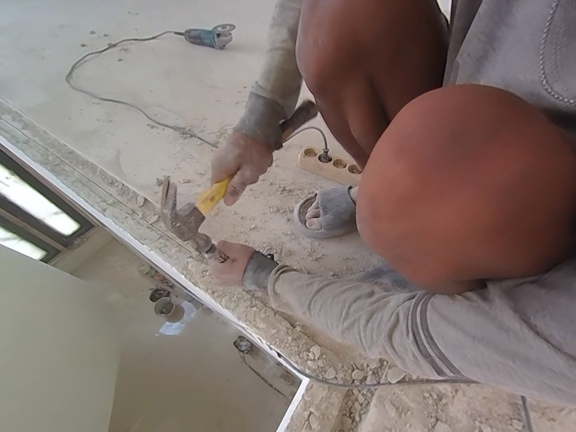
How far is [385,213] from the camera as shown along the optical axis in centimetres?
15.6

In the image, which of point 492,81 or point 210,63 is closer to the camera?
point 492,81

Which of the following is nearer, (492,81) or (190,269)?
(492,81)

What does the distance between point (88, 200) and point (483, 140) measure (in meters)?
0.88

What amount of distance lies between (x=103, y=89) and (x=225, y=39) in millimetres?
567

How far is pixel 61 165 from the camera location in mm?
810

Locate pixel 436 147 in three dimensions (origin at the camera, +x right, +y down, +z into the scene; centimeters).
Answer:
(8.1, -3.7, 13.5)

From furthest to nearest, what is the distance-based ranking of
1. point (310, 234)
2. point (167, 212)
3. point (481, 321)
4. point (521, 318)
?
point (310, 234) > point (167, 212) > point (481, 321) > point (521, 318)

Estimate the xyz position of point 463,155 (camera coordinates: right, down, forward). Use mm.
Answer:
(90, -31, 127)

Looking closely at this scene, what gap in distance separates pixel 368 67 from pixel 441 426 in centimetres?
52.9

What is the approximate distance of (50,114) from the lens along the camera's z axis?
3.085ft

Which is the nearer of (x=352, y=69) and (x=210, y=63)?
(x=352, y=69)

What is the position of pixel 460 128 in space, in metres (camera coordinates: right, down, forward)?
(0.090, -0.046, 0.130)

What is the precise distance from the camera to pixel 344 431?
42.5cm

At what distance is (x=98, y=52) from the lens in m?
1.24

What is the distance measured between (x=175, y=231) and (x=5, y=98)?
1.30 meters

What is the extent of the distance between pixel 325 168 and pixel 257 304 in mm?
390

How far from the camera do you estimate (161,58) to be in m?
1.19

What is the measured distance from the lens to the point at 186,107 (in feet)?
3.02

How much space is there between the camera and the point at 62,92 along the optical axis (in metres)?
1.00

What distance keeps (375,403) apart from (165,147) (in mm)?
838

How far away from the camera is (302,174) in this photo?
2.329 ft

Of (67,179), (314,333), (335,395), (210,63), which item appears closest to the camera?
(335,395)
